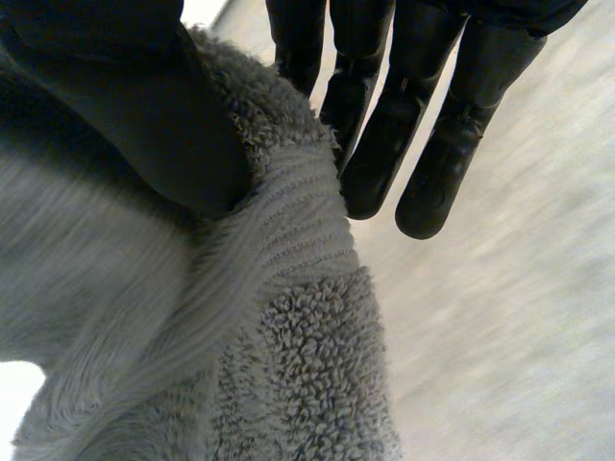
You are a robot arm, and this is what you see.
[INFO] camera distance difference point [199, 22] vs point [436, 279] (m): 0.27
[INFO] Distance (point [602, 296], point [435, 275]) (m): 0.17
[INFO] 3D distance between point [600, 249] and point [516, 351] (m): 0.15
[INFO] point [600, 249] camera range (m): 0.42
